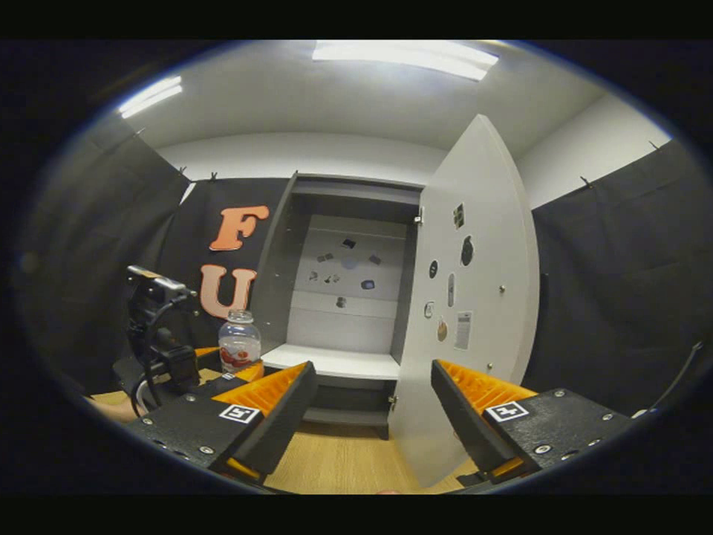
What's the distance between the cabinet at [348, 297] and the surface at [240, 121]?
2.301 m
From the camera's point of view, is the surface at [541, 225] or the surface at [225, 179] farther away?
The surface at [225, 179]
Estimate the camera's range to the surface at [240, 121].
1.737 m
